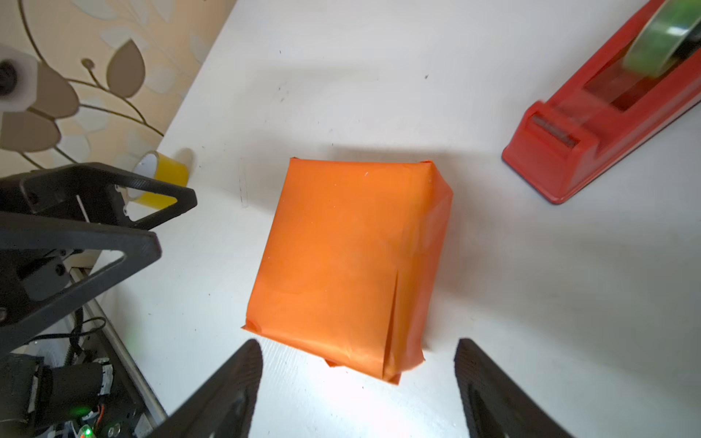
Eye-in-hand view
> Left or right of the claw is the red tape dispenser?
right
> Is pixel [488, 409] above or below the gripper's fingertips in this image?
below
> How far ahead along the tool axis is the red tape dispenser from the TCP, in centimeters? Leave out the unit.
11.2
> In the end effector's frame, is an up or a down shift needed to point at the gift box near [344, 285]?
down
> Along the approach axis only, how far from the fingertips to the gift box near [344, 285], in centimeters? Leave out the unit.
7.9
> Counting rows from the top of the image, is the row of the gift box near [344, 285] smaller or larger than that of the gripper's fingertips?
smaller
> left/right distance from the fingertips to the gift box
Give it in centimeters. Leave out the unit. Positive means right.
-0.8
